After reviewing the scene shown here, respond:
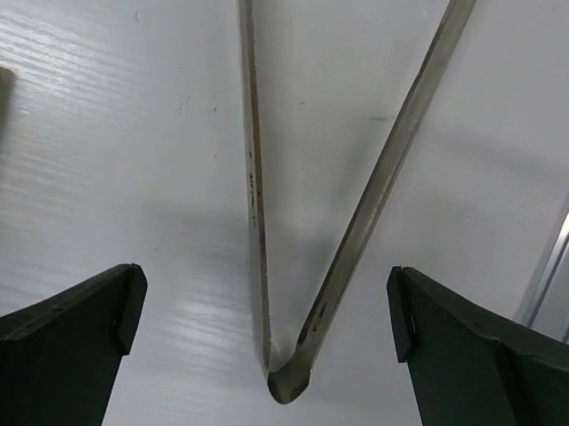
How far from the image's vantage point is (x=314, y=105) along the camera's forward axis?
19.5 centimetres

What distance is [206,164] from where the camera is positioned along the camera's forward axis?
0.19 metres

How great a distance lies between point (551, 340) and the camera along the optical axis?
0.09 meters

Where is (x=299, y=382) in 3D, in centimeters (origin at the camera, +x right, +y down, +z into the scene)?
(0.7, 8.4, 22.0)

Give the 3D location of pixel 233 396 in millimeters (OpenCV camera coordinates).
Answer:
(-25, 90, 220)

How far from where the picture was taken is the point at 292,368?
220 mm

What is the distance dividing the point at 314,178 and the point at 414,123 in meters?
0.05

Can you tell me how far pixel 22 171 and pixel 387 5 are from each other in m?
0.17

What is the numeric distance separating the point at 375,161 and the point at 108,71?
0.390 feet

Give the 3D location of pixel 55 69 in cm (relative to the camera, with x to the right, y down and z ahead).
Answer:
(-8.8, -5.5, 17.2)

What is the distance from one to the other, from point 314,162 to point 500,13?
10.8 cm

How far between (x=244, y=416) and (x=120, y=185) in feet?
0.42

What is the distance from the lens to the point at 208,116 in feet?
0.62

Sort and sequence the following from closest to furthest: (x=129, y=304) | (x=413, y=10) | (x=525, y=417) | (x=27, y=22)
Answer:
(x=525, y=417) < (x=129, y=304) < (x=27, y=22) < (x=413, y=10)

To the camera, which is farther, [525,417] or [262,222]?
[262,222]

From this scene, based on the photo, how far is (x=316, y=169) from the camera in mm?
202

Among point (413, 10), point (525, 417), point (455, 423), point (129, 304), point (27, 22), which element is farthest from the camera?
point (413, 10)

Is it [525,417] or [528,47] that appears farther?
[528,47]

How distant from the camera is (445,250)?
0.23 metres

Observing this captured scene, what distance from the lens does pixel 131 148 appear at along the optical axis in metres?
0.18

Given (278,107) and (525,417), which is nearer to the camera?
(525,417)

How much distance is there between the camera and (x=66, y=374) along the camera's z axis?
0.10 metres

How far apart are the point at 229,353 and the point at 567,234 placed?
0.618ft
